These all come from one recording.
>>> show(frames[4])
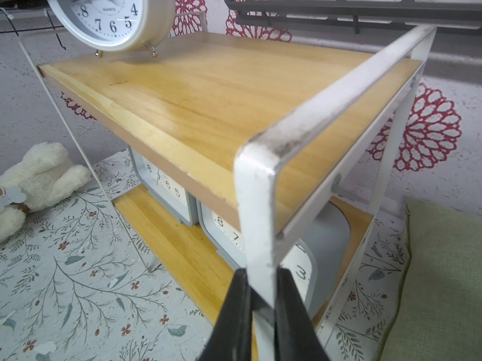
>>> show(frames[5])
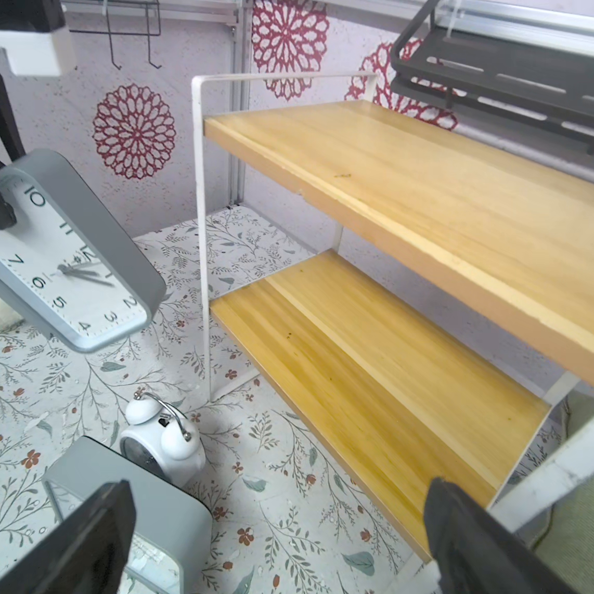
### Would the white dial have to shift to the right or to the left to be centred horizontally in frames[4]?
Right.

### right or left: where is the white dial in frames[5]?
Left.

